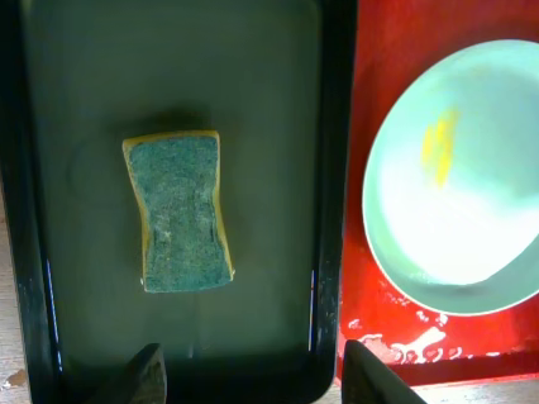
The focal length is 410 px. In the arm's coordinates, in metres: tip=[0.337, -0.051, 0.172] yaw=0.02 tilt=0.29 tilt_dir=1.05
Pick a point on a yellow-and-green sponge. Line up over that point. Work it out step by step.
Yellow-and-green sponge: at (177, 212)
Going straight down, the gripper lands at: (215, 220)
Error right in the image ≈ -0.022 m
Error up in the image ≈ 0.005 m
Image right, in the arm's axes = (cos(yaw), sin(yaw)) = (cos(0.02), sin(0.02)) = (1.000, 0.020)
Image up, in the arm's axes = (-sin(yaw), cos(yaw)) = (-0.020, 1.000)
Move = error right * image right + error up * image up = -0.022 * (1.000, 0.020) + 0.005 * (-0.020, 1.000) = (-0.022, 0.005) m
Target = tip + move = (0.337, -0.051) + (-0.022, 0.005) = (0.315, -0.046) m
Distance to move = sqrt((-0.022)^2 + 0.005^2) = 0.023 m
Lined up already (within 0.02 m)? 0.023 >= 0.02, so no
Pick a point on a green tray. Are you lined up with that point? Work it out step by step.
Green tray: at (41, 243)
Going straight down, the gripper lands at: (215, 220)
Error right in the image ≈ -0.105 m
Error up in the image ≈ -0.016 m
Image right, in the arm's axes = (cos(yaw), sin(yaw)) = (cos(0.02), sin(0.02)) = (1.000, 0.020)
Image up, in the arm's axes = (-sin(yaw), cos(yaw)) = (-0.020, 1.000)
Move = error right * image right + error up * image up = -0.105 * (1.000, 0.020) + (-0.016) * (-0.020, 1.000) = (-0.105, -0.018) m
Target = tip + move = (0.337, -0.051) + (-0.105, -0.018) = (0.232, -0.069) m
Distance to move = sqrt((-0.105)^2 + (-0.018)^2) = 0.107 m
Lined up (within 0.02 m)? 0.107 >= 0.02, so no
